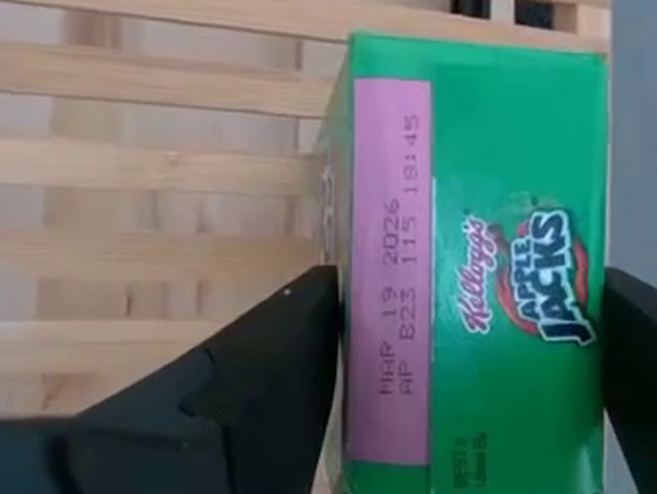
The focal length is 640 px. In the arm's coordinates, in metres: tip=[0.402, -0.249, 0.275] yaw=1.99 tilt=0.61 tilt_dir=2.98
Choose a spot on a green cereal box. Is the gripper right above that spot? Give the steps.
Green cereal box: at (471, 272)
Spot straight below the gripper: (469, 296)
Error right in the picture ≈ -0.007 m
Error up in the picture ≈ 0.003 m
Picture right, in the arm's axes = (cos(yaw), sin(yaw)) = (cos(1.99), sin(1.99)) = (-0.407, 0.913)
Picture up, in the arm's axes = (-sin(yaw), cos(yaw)) = (-0.913, -0.407)
Move = error right × picture right + error up × picture up = -0.007 × (-0.407, 0.913) + 0.003 × (-0.913, -0.407) = (0.000, -0.008) m
Goal = tip + move = (0.402, -0.249) + (0.000, -0.008) = (0.402, -0.257) m
Distance to move = √(0.000² + (-0.008)²) = 0.008 m
Lined up (within 0.02 m)? 0.008 < 0.02, so yes
